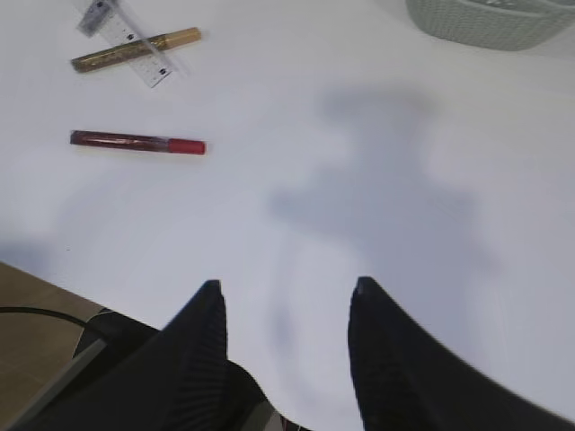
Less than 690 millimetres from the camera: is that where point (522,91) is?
yes

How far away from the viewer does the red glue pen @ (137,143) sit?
~415 millimetres

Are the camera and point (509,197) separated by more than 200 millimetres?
yes

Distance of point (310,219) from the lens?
~398 millimetres

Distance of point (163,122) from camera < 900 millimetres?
yes

